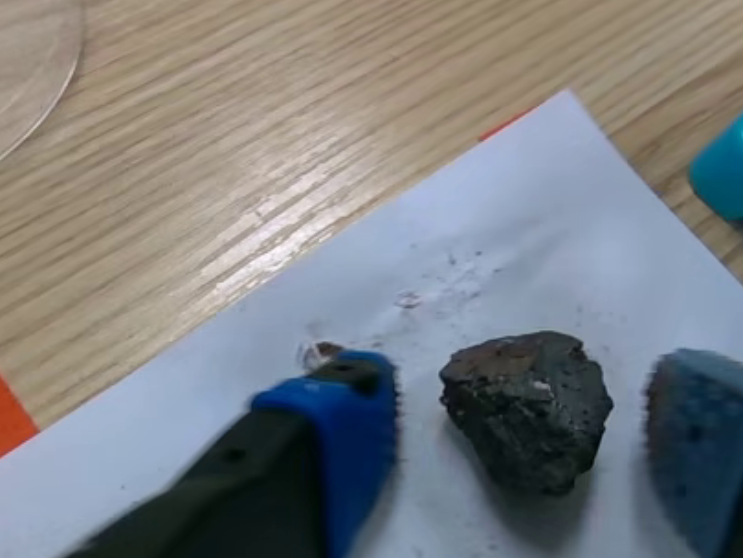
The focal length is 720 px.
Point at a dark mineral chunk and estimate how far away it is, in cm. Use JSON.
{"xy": [527, 397], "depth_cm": 10.6}
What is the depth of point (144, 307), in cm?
12.3
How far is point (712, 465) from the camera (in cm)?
11.5
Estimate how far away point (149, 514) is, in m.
0.082
